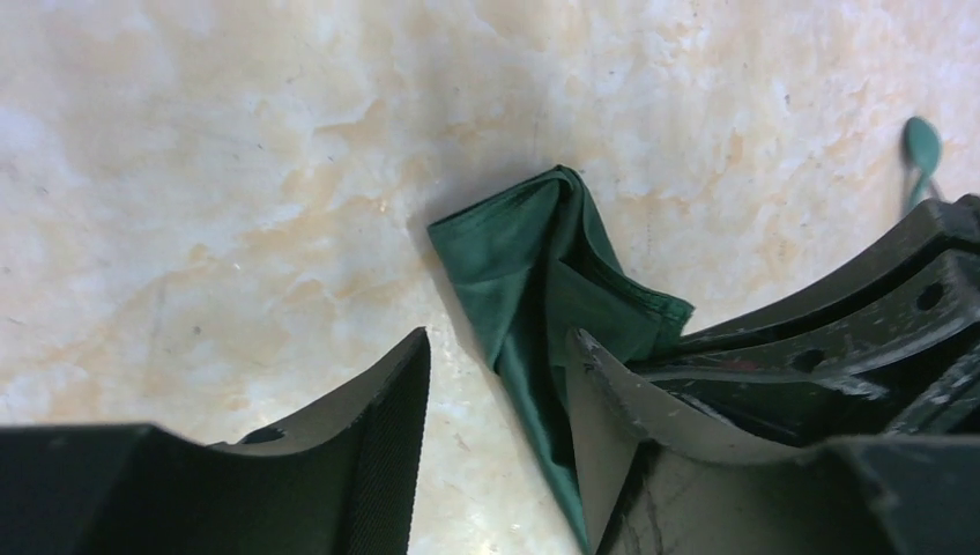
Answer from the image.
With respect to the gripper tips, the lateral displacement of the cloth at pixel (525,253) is 1.2 cm right.
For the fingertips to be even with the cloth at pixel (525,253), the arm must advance 6.5 cm.
